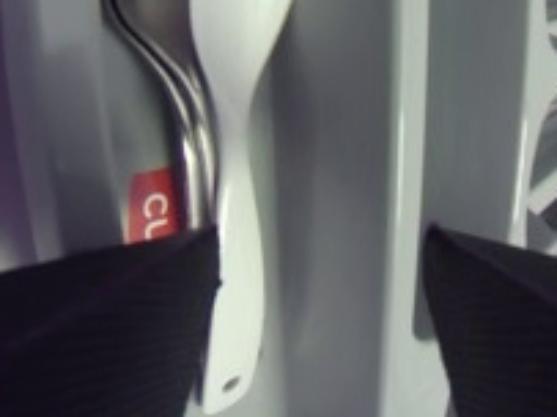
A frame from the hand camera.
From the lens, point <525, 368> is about 3.2 in away.
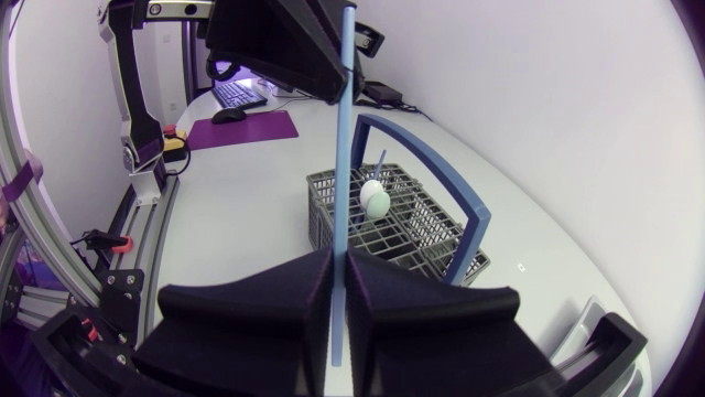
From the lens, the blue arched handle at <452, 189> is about 7.2 in away.
